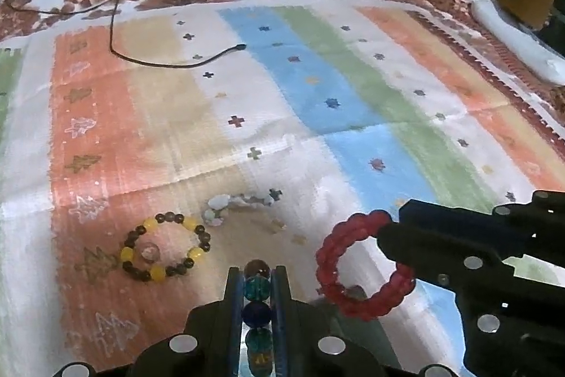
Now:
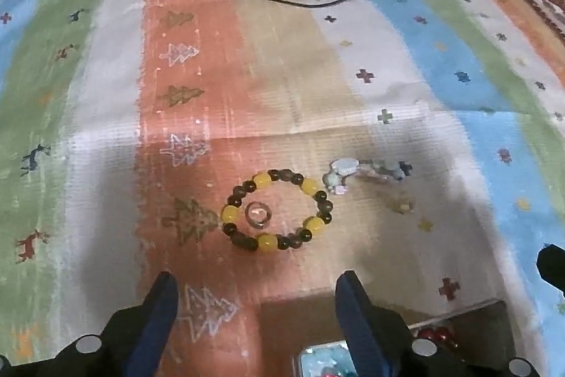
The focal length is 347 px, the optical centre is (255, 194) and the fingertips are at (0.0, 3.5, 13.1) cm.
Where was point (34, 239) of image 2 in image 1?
out of view
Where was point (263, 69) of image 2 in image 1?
[149, 131]
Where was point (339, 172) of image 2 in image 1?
[214, 207]
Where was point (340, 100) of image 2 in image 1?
[214, 146]
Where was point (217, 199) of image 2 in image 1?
[116, 244]
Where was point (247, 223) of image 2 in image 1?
[141, 260]
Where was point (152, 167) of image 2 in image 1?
[64, 225]
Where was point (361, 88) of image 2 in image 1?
[233, 133]
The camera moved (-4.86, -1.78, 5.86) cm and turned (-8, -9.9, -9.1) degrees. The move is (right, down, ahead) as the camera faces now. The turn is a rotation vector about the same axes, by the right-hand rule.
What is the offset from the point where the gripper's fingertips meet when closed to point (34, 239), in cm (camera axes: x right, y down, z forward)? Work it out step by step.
Match in image 1: out of view, so can't triangulate
Depth by eye ≈ 23.6 cm
Right of the camera ≈ -17.7 cm
Down from the camera ≈ 3.6 cm
Offset = (right, down, depth) - fingertips = (-17.7, 3.6, 23.6) - (0.0, 3.5, 13.1) = (-17.7, 0.1, 10.5) cm
If I closed now, would that point be between the fingertips? no
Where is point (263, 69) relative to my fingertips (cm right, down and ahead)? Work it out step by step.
Match in image 1: (149, 131)
Lens distortion: too large to triangulate
Depth by eye ≈ 33.6 cm
Right of the camera ≈ 0.7 cm
Down from the camera ≈ -12.6 cm
Offset = (right, down, depth) - fingertips = (0.7, -12.6, 33.6) - (0.0, 3.5, 13.1) = (0.7, -16.1, 20.5) cm
If I closed now, would that point be between the fingertips? no
